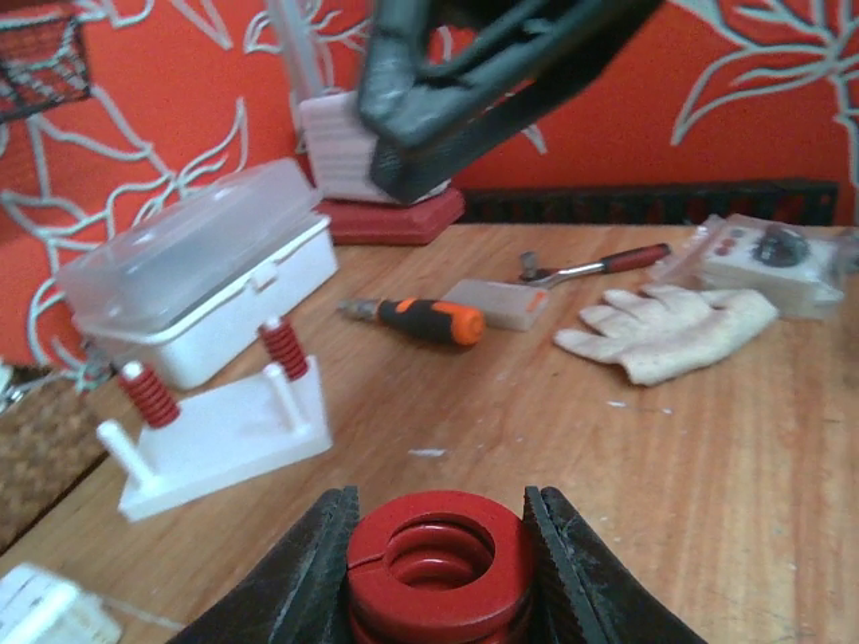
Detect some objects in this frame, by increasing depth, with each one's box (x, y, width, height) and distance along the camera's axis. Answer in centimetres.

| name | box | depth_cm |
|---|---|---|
| white plastic device | [699, 223, 145, 95] | 39.2 |
| clear plastic bag | [650, 215, 208, 103] | 39.4 |
| white glove | [554, 284, 224, 101] | 40.5 |
| white plastic device | [98, 356, 235, 166] | 42.1 |
| red coiled spring | [119, 362, 61, 66] | 43.5 |
| red coiled spring | [259, 318, 50, 63] | 44.4 |
| small clear plastic box | [56, 158, 263, 176] | 46.7 |
| orange black screwdriver | [338, 299, 148, 47] | 46.9 |
| white plastic device | [442, 279, 107, 52] | 48.5 |
| white plastic storage box | [56, 158, 281, 231] | 48.9 |
| ratchet wrench | [519, 243, 152, 45] | 52.8 |

